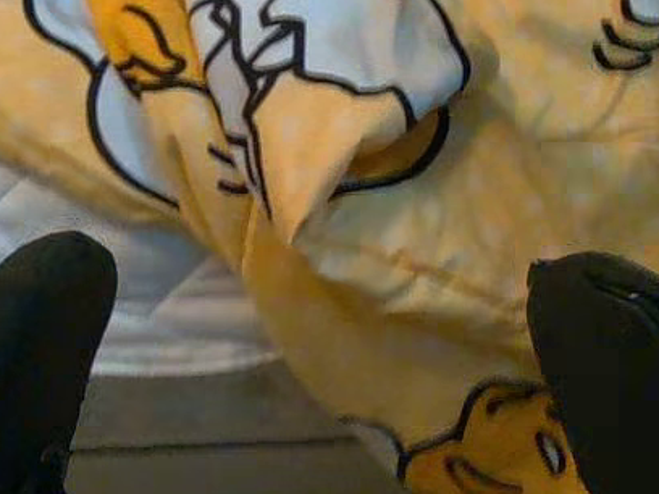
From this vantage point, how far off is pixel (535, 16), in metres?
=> Approx. 0.389 metres.
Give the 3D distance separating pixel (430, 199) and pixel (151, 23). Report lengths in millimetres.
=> Approx. 176 millimetres.
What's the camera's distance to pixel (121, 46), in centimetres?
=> Approx. 34.9 centimetres.
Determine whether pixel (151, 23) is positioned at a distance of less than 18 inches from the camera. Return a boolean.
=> True
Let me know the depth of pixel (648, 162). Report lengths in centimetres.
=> Approx. 36.3 centimetres.
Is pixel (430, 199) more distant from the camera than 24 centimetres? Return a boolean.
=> True
